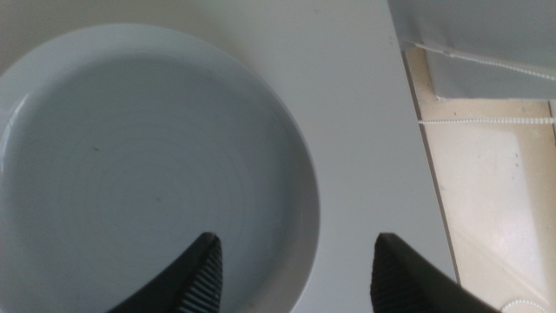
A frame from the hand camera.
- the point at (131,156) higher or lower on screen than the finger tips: Higher.
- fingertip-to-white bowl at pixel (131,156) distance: 131 millimetres.
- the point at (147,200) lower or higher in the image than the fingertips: Higher.
